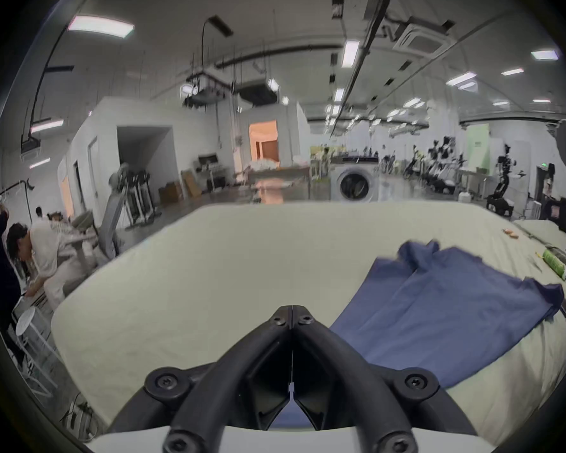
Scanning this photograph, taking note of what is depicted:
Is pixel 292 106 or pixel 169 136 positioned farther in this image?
pixel 292 106

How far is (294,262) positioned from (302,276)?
2.57 inches

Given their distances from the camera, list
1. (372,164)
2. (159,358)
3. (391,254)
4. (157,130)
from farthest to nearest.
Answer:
(157,130), (372,164), (391,254), (159,358)

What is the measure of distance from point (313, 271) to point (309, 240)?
174 millimetres

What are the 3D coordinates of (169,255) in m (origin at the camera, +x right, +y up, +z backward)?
(-0.401, -0.101, -0.553)

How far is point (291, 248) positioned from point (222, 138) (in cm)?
683.0

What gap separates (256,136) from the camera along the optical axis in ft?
21.652

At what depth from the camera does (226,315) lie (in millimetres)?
313

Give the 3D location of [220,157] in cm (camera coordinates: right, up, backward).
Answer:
(-238.6, 263.1, -629.1)

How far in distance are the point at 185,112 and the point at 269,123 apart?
3171mm

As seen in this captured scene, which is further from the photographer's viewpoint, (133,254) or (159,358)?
(133,254)

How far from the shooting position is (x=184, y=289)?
38.7cm

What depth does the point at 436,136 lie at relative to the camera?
447.0cm

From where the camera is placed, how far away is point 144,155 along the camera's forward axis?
15.177ft

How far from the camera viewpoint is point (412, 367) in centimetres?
16.1

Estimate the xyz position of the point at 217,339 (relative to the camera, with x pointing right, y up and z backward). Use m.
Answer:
(-0.114, -0.194, -0.259)

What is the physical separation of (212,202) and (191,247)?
3.890m

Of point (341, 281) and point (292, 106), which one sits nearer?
point (341, 281)

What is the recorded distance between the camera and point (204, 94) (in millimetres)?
4488

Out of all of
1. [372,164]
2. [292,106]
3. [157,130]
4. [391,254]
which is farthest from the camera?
[292,106]

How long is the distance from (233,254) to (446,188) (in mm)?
5271

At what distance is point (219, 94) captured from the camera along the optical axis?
4.948 meters

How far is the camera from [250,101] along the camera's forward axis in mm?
5366
